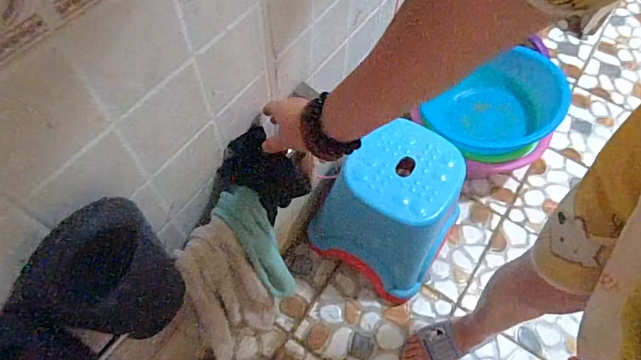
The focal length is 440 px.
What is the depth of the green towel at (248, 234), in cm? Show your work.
Edges: (221, 192), (295, 290)
Real size ≈ 18.3 cm
Apparent size = √((295 - 221)² + (290 - 192)²) = 123 px
Depth = focal length × real size / apparent size = 440 × 18.3 / 123 = 65.5 cm
